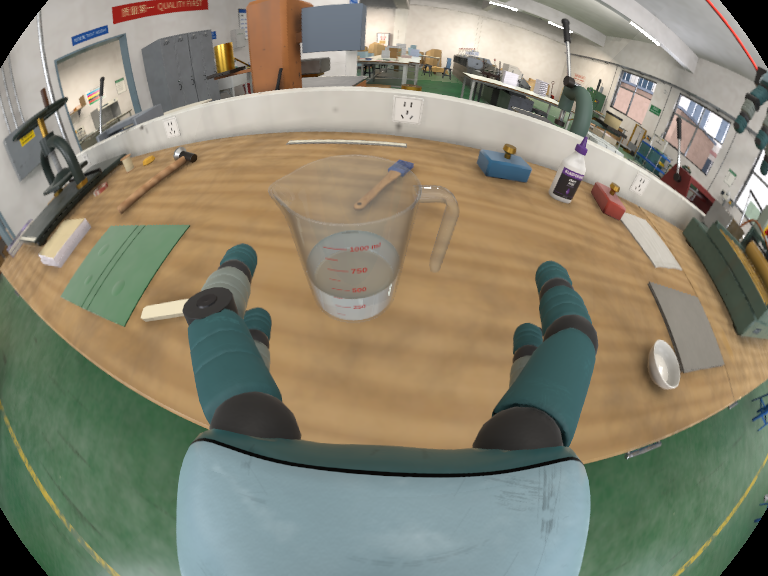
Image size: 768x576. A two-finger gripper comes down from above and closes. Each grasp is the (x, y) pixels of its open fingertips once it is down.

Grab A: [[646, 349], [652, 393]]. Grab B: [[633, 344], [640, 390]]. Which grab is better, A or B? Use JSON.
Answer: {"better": "A", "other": "misses"}

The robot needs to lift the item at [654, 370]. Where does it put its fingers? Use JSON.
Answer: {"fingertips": [[640, 352], [661, 399]]}

